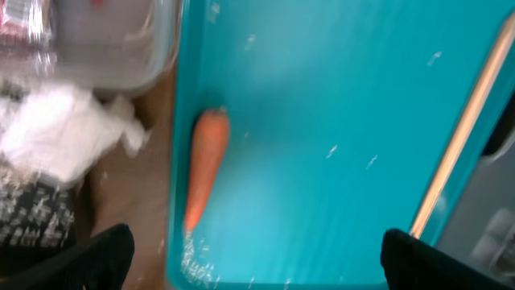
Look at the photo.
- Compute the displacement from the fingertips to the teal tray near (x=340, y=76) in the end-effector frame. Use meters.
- Right by 0.074 m, up by 0.025 m, forward by 0.166 m.
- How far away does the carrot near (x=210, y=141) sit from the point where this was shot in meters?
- Approx. 0.214 m.
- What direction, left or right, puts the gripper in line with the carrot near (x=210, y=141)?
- Left.
